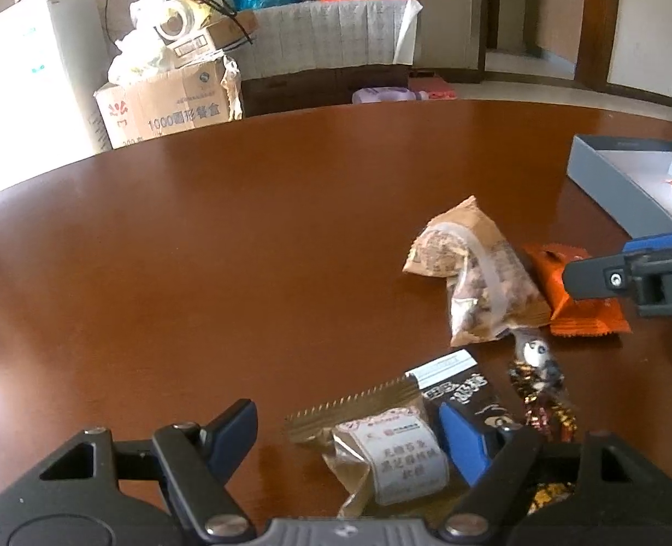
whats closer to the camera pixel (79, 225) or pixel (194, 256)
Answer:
pixel (194, 256)
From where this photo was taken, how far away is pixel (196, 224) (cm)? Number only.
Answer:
30
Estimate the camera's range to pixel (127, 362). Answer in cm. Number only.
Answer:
21
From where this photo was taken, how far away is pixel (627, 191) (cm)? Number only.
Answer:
25
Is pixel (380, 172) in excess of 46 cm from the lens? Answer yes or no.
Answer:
No.
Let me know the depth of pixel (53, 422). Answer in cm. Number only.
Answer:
18
